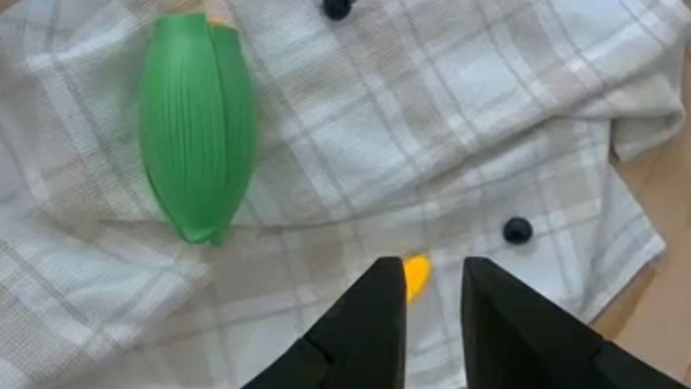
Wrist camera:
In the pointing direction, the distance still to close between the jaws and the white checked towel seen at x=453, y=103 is 22.3cm.
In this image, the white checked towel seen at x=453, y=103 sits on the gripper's right.
